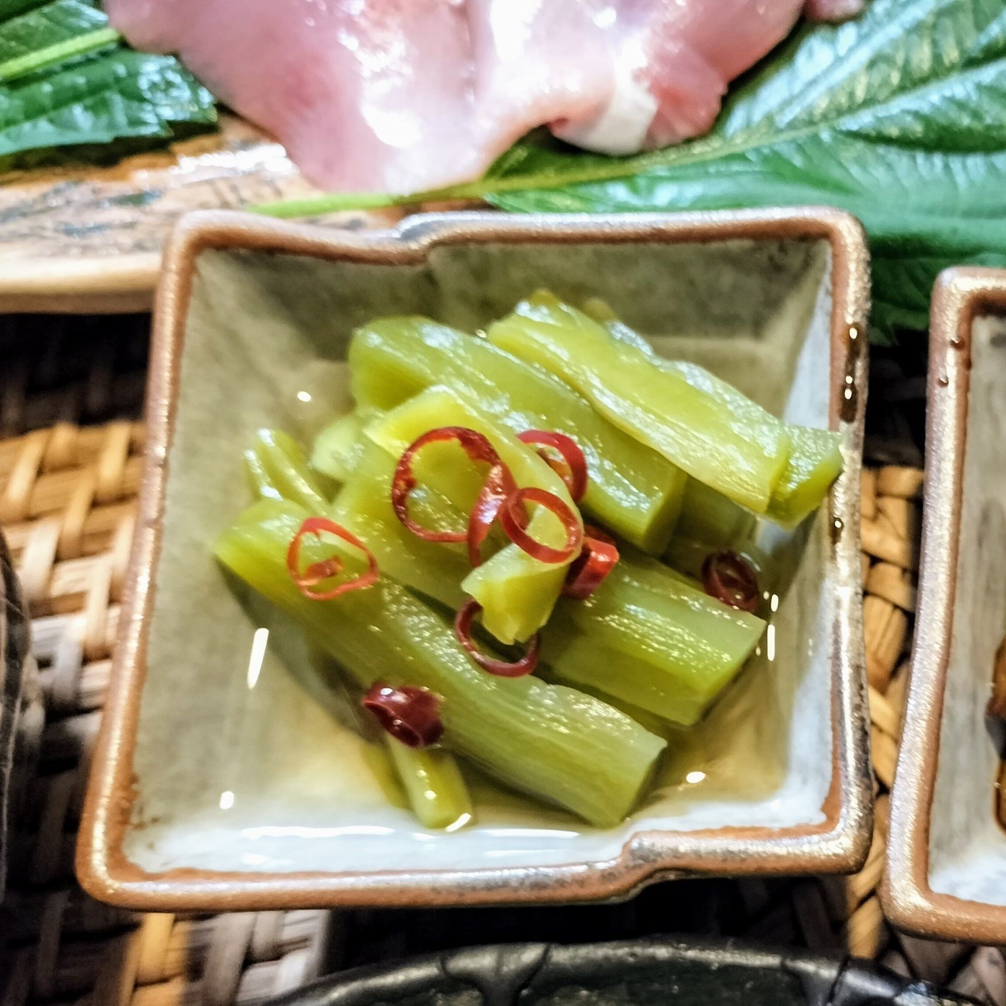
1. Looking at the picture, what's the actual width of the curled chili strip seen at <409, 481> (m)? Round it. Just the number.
0.01
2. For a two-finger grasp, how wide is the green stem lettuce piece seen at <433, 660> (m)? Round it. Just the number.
0.01
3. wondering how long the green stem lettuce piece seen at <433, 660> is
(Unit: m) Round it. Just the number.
0.05
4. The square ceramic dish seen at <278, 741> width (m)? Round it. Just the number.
0.08
